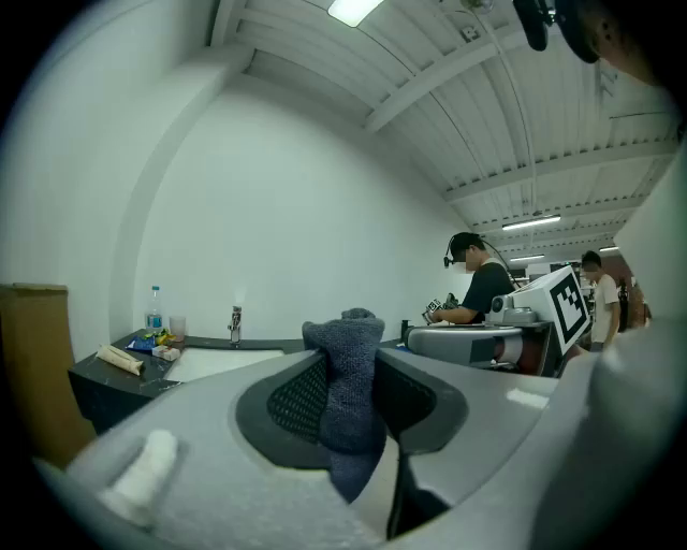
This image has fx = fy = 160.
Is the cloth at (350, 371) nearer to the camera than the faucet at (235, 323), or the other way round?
cloth
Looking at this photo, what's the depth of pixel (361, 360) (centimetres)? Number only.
8.6
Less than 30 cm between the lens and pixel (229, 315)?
no
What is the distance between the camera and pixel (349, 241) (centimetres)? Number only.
110.4
